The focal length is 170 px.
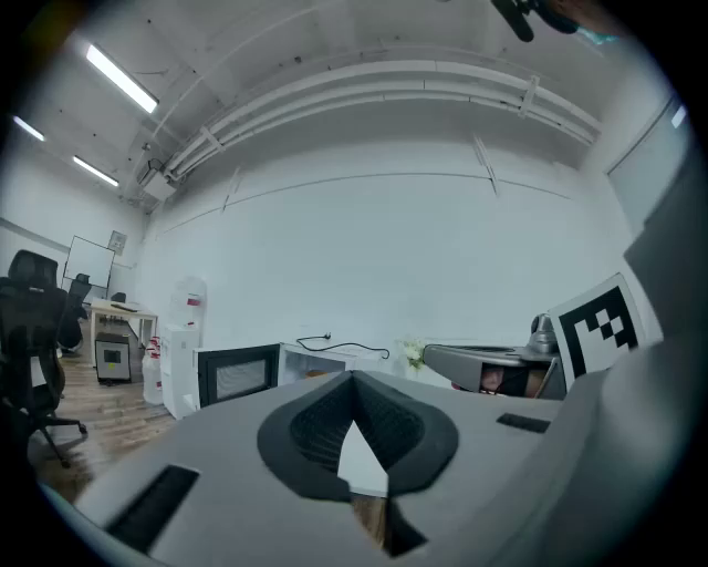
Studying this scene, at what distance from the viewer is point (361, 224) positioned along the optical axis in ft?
3.658

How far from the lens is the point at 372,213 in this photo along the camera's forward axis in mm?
1113

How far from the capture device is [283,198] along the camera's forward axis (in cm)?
135.0

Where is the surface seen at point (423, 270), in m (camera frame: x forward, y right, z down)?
(0.959, 0.410, -0.076)

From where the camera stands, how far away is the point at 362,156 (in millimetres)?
1256

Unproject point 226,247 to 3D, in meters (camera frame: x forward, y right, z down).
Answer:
(1.431, -1.302, -0.364)

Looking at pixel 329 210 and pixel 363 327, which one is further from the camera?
pixel 329 210

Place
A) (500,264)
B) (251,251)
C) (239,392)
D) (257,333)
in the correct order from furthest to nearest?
(251,251)
(257,333)
(500,264)
(239,392)

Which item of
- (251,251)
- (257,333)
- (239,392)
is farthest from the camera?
(251,251)

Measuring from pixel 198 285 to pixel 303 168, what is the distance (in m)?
1.563

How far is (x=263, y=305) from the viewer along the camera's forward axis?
118.0 centimetres

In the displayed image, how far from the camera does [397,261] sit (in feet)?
3.298

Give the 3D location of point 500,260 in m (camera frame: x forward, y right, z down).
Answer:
(0.853, 0.919, -0.143)

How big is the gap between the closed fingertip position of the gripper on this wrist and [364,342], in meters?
0.894

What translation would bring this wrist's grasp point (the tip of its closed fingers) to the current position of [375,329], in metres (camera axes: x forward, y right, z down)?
(0.845, 0.114, 0.217)

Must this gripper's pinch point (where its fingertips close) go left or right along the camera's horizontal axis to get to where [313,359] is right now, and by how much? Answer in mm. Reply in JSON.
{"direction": "left", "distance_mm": 258}

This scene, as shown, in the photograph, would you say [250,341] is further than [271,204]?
No

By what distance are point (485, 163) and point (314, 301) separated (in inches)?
68.53

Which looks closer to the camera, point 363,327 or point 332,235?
point 363,327

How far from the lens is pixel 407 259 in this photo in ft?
3.261

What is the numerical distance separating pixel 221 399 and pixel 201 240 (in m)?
2.050

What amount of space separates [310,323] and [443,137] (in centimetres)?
194.9

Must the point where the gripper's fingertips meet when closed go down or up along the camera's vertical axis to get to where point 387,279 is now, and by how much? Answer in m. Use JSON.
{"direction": "up", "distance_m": 0.076}

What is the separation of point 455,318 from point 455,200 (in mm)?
796

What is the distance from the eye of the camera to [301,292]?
112.0 centimetres

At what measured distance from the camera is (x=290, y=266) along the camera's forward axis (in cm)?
118.5

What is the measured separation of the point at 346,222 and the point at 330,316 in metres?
0.661
